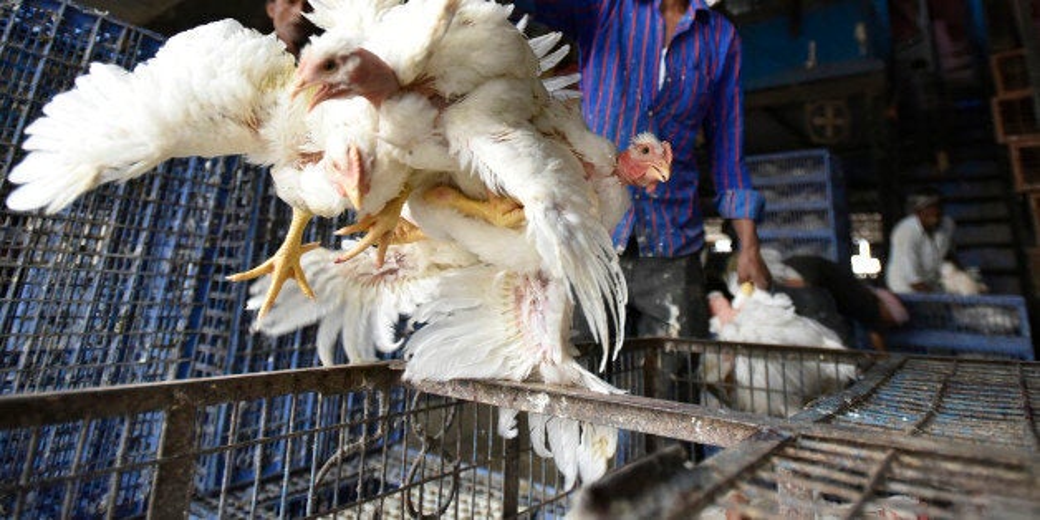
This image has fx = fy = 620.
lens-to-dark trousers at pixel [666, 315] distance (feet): 7.1
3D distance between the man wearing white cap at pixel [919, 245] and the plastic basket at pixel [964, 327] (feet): 5.1
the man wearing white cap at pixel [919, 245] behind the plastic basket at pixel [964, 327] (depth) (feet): 4.4
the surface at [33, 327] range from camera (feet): 6.2
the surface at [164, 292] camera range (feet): 7.1
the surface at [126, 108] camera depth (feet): 4.5
